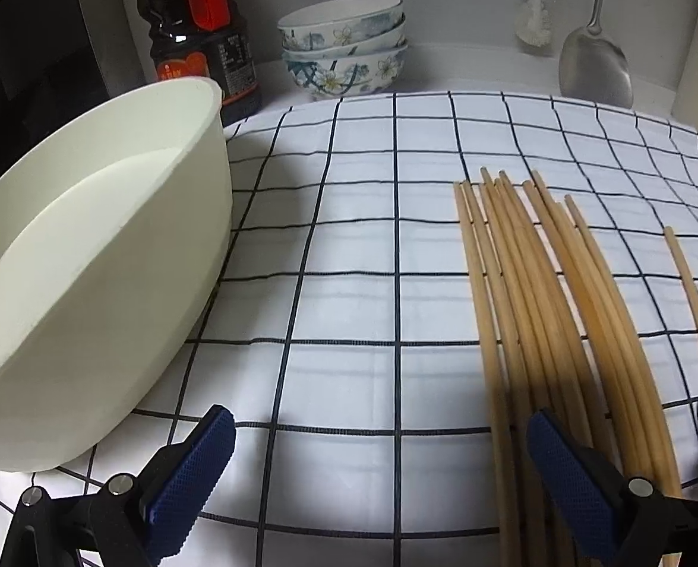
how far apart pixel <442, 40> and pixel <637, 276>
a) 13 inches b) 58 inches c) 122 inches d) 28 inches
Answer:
a) 13 inches
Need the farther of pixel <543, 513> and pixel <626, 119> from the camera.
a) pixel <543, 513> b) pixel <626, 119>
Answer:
b) pixel <626, 119>
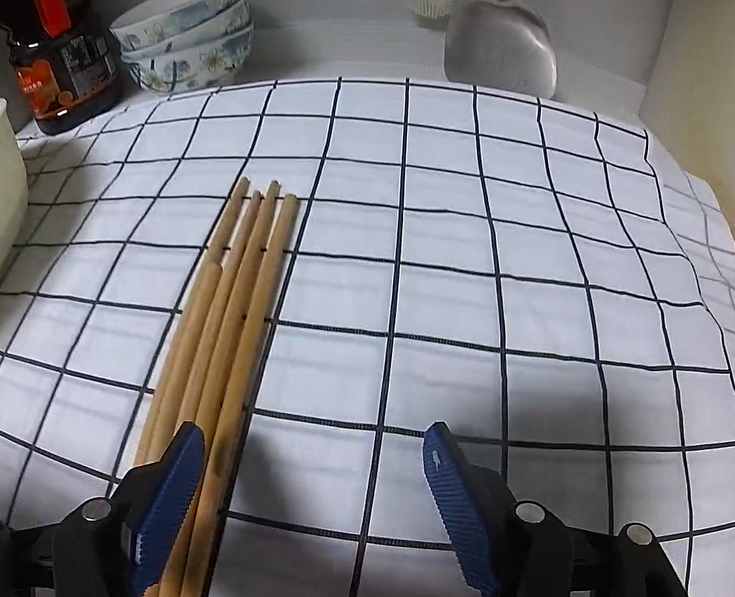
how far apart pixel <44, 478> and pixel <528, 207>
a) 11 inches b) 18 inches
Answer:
a) 11 inches
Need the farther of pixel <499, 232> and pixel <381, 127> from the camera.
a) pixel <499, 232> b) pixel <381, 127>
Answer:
b) pixel <381, 127>
